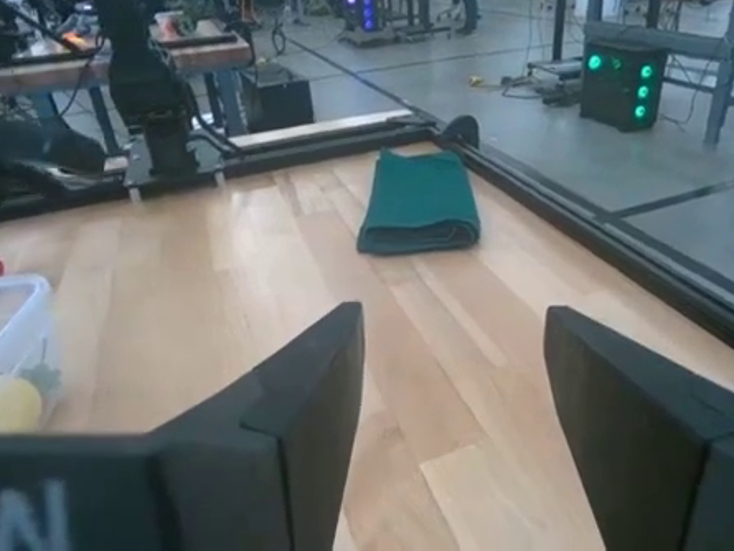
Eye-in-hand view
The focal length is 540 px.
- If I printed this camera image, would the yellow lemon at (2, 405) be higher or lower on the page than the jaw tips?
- lower
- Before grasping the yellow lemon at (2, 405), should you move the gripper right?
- no
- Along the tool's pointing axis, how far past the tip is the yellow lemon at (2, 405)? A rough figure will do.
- 0.15 m
